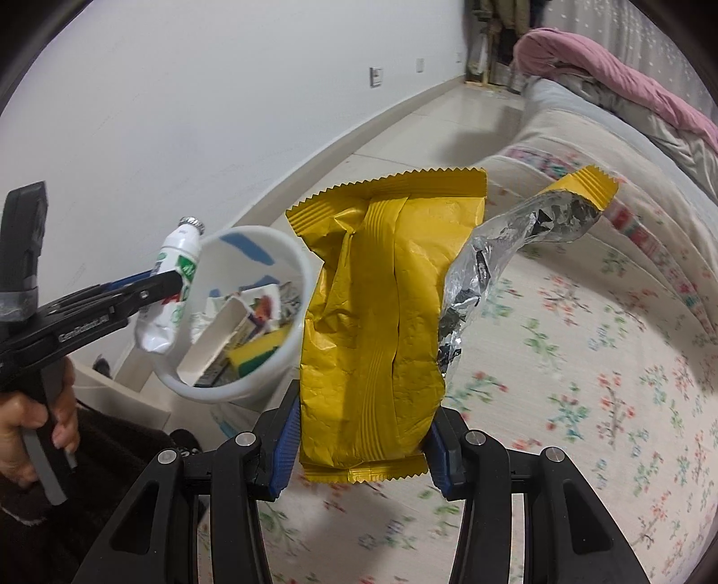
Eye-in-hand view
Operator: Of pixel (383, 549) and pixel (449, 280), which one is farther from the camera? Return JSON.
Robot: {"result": "pixel (383, 549)"}
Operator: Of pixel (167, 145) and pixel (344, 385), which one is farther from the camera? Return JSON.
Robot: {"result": "pixel (167, 145)"}
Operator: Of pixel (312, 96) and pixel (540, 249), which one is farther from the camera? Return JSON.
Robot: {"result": "pixel (312, 96)"}
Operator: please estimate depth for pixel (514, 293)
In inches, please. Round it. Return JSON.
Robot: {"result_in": 8}
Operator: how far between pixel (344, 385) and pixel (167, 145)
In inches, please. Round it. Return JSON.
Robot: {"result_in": 23}
